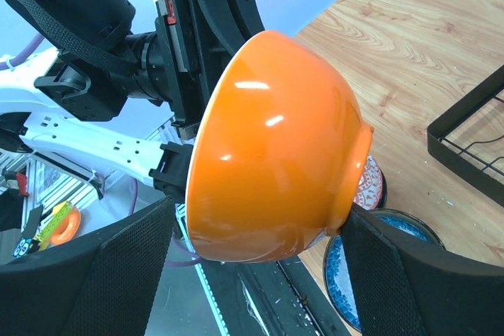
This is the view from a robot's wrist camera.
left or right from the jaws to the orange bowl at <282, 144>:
right
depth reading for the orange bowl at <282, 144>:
4.1 in
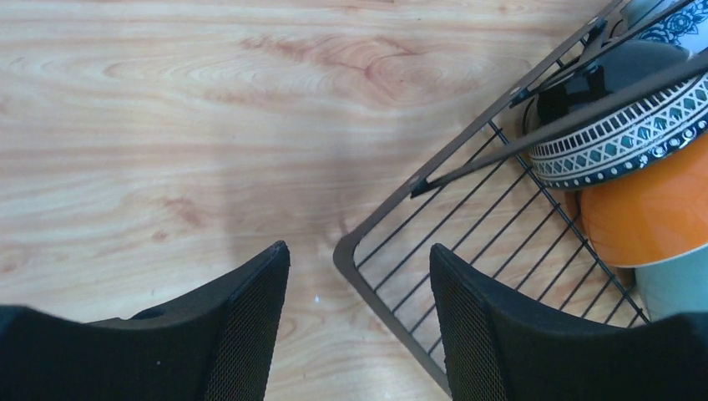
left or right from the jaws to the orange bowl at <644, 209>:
right
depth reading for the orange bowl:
8.4 in
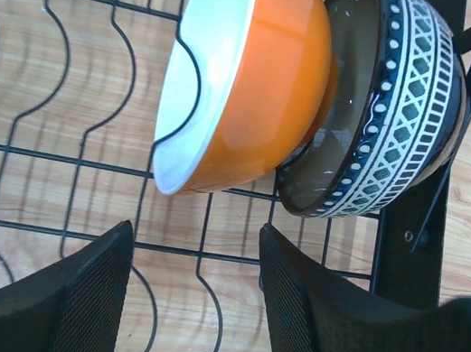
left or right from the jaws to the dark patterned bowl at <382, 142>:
right
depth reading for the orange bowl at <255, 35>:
4.7 in
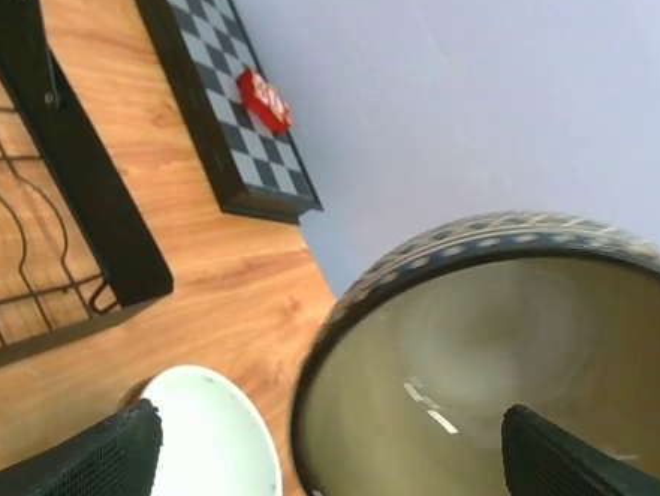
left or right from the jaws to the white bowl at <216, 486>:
left
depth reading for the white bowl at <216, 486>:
16.1 in
